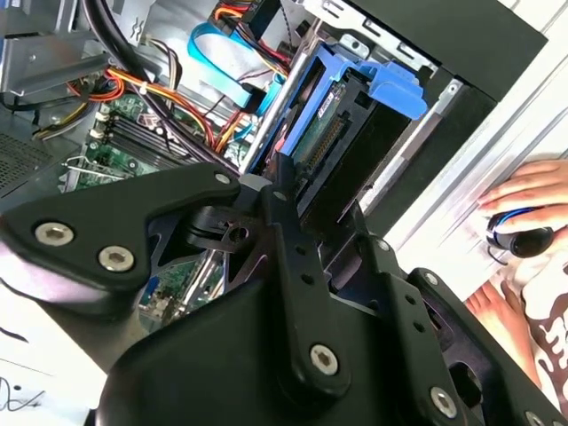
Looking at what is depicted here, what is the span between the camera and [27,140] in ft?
1.15

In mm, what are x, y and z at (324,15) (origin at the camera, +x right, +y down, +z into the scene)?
(21, -99, 176)

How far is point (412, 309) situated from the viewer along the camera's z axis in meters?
0.09

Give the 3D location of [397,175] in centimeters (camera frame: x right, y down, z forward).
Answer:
(7.0, -2.2, 21.6)

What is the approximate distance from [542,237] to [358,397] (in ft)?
1.32

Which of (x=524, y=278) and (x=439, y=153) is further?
(x=524, y=278)

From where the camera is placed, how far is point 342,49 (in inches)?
7.07

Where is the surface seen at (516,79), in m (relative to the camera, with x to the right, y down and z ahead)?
(0.122, -0.069, 0.182)

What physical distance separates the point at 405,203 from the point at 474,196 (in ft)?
0.80

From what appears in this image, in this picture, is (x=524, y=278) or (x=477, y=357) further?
(x=524, y=278)

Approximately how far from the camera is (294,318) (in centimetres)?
6.9

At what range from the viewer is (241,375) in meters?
0.06

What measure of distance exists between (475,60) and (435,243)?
308mm

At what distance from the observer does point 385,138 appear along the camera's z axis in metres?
0.12

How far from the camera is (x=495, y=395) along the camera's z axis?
84 millimetres

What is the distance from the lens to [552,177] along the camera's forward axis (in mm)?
363

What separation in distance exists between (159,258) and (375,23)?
0.16m

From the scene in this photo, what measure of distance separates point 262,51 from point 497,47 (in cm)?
13.8

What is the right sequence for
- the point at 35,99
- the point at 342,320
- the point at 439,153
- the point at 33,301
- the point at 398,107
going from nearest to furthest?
the point at 33,301
the point at 342,320
the point at 398,107
the point at 439,153
the point at 35,99

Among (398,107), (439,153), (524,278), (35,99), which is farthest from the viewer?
(524,278)

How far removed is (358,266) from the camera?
12.1 centimetres

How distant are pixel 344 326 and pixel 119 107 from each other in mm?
352

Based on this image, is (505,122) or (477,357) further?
(505,122)
